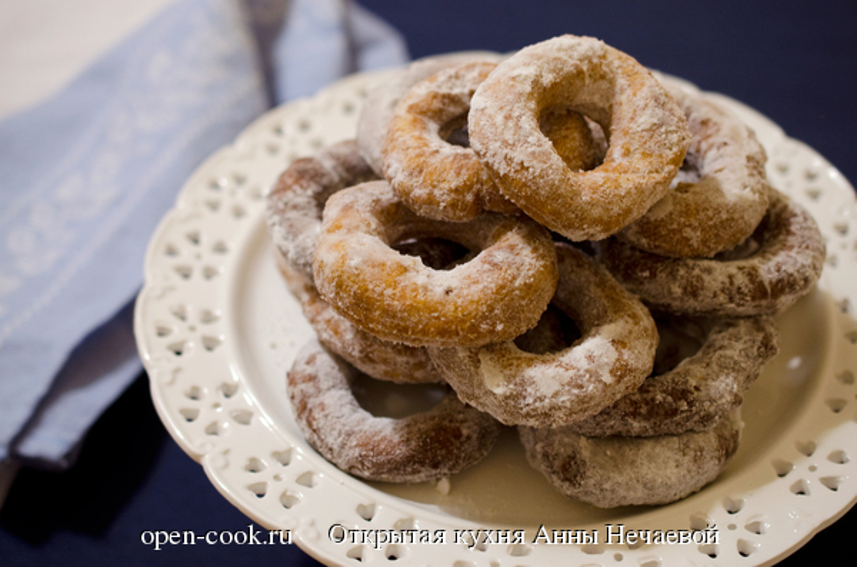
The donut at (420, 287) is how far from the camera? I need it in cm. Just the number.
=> 32.0
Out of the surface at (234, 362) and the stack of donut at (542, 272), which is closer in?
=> stack of donut at (542, 272)
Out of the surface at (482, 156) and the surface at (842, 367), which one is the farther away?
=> surface at (842, 367)
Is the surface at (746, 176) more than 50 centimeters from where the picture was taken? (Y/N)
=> N
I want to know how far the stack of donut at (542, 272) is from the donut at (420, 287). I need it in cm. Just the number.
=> 4.1
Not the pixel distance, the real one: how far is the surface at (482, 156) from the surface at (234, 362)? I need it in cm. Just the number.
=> 13.7
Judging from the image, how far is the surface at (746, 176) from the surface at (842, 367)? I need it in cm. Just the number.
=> 8.7
